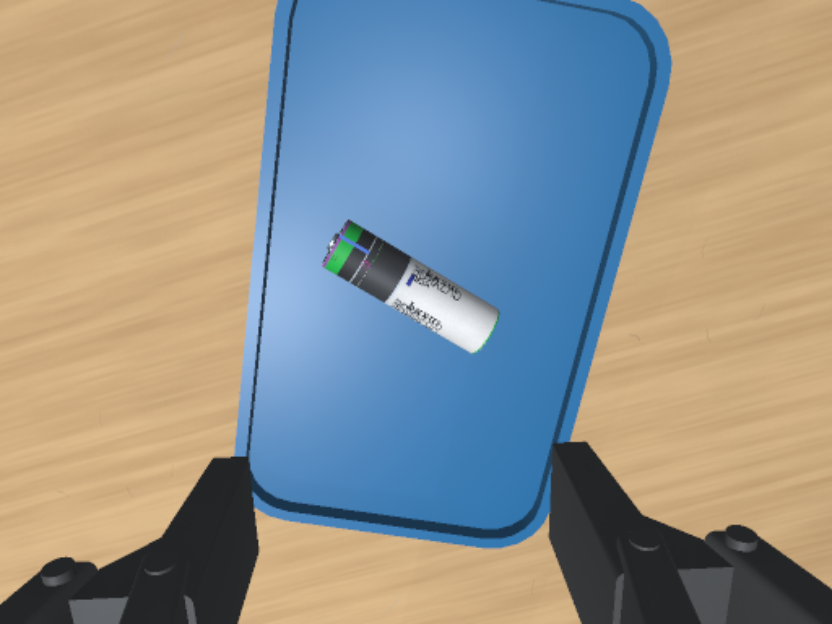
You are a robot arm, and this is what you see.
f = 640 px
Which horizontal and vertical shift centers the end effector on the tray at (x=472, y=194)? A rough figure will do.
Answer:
right: 30 millimetres and up: 47 millimetres
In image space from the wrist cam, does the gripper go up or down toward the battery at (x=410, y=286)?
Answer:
up
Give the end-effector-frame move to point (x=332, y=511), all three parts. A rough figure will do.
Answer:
left: 30 millimetres, down: 98 millimetres and forward: 139 millimetres
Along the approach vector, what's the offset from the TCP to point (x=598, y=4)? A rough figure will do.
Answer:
126 millimetres
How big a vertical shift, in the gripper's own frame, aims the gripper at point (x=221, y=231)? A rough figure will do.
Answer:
up: 32 millimetres
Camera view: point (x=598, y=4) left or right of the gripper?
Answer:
right
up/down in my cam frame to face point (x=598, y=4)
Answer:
up
